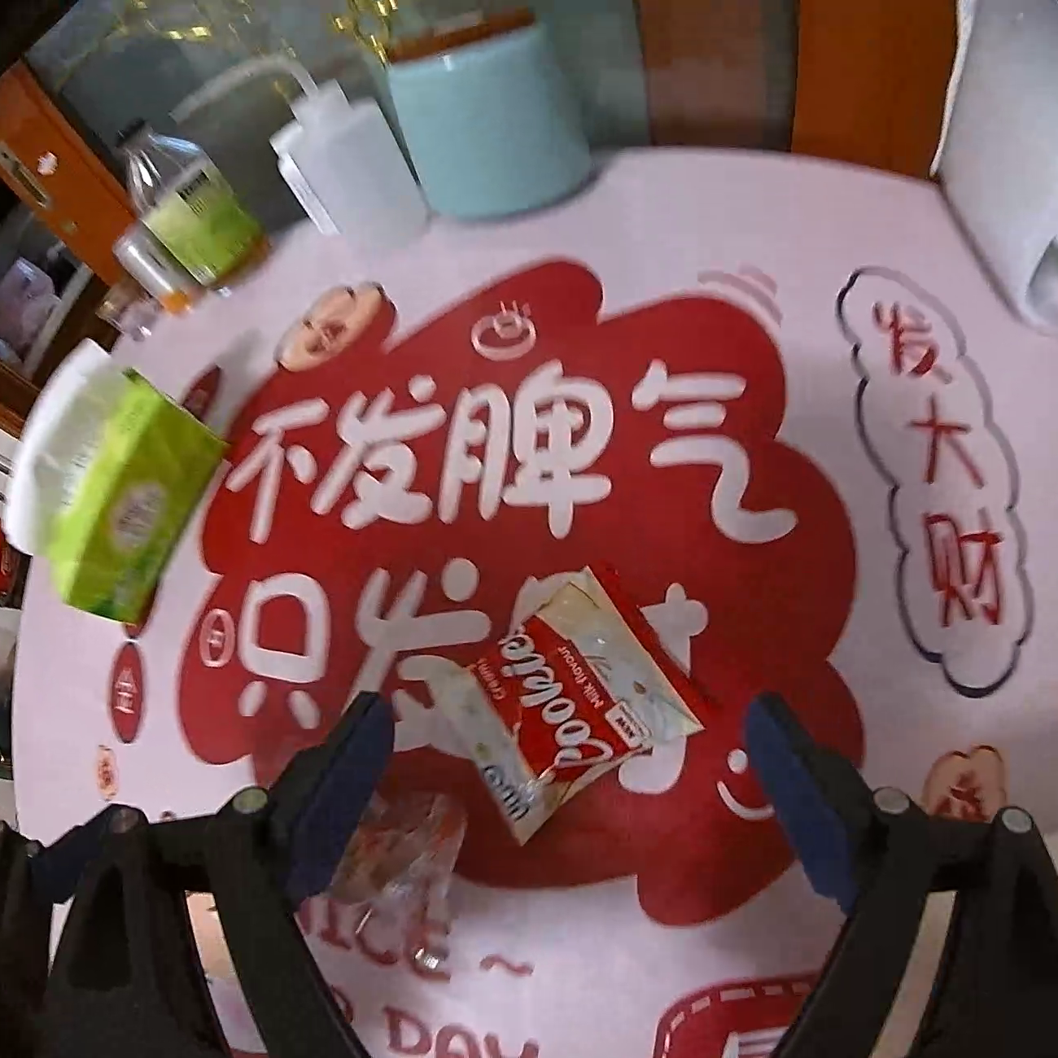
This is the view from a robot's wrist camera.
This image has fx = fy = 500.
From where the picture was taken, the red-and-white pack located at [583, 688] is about 16 centimetres away.
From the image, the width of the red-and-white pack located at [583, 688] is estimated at 7 centimetres.
